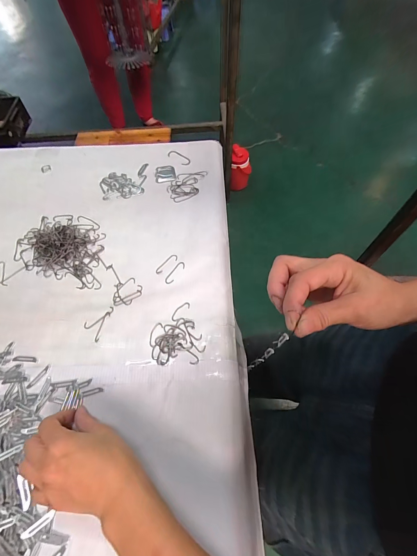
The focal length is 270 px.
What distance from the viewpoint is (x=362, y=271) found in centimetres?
22.9

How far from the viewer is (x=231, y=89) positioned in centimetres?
120.2

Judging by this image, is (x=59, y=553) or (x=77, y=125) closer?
(x=59, y=553)

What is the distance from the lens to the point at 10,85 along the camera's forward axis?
1.51m

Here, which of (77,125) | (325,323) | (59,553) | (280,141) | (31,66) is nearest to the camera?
(325,323)

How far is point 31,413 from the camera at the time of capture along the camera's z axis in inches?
12.80

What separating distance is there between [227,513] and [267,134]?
2.02 meters

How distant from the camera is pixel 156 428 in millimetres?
318

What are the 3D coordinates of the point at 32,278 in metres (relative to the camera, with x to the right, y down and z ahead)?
(-0.262, 0.001, 0.409)

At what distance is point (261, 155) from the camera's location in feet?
6.03

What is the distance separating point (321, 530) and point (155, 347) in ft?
0.94

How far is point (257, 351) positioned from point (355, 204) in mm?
1339

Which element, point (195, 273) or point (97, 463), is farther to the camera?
point (195, 273)

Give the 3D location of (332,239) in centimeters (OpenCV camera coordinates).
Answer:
(68.9, -21.7, 153.2)

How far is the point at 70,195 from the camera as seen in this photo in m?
0.48

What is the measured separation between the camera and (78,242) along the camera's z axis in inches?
16.78

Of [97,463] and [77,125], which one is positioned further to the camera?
[77,125]

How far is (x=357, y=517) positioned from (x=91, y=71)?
4.915 ft

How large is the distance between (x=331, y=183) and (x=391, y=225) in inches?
41.31

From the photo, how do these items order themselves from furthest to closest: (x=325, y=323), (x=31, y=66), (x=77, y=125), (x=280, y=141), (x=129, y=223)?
1. (x=280, y=141)
2. (x=77, y=125)
3. (x=31, y=66)
4. (x=129, y=223)
5. (x=325, y=323)

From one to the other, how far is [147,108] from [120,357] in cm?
140.6

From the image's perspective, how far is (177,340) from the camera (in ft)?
1.20

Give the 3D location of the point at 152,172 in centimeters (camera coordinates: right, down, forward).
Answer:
(-10.4, -19.6, 51.2)
